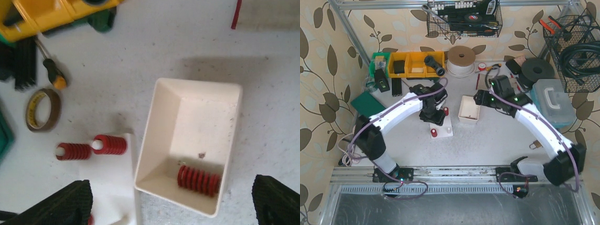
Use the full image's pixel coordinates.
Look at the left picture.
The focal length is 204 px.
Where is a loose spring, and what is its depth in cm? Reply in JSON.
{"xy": [198, 180], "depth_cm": 26.2}
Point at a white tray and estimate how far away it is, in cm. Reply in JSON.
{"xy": [157, 123], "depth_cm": 27.7}
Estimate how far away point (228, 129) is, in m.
0.283
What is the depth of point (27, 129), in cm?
47.9
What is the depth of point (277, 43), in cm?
27.4
